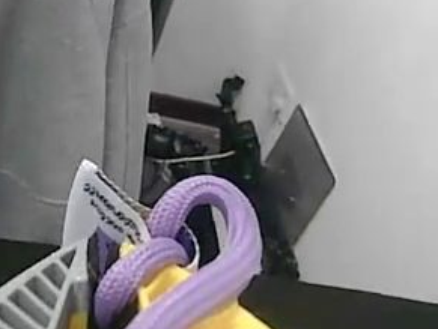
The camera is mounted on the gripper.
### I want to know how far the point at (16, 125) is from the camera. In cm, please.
62.5 centimetres

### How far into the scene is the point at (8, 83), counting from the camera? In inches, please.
23.6 inches

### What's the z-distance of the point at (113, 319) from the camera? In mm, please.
119 millimetres

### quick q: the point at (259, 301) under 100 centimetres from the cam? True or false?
true

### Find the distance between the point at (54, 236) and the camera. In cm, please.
68.7 centimetres

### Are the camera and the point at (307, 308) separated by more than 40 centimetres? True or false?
true

